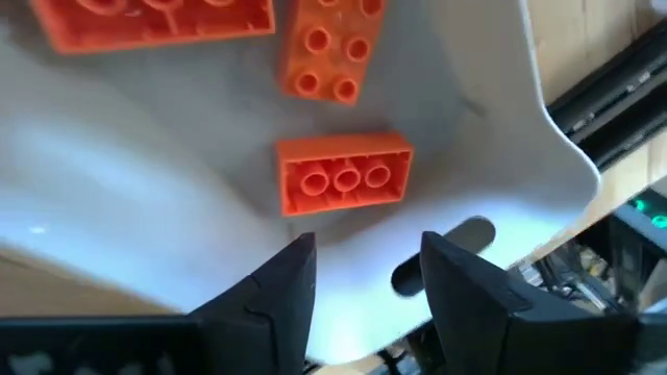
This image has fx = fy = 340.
Which way the orange block @ (341,171) moves to reach the glossy red plastic block @ (89,26), left or right in the image: left.
Judged by distance to the camera, the glossy red plastic block @ (89,26) versus the orange block @ (341,171) is closer.
Looking at the image, the orange block @ (341,171) is positioned relative to the glossy red plastic block @ (89,26) in this vertical direction: down.
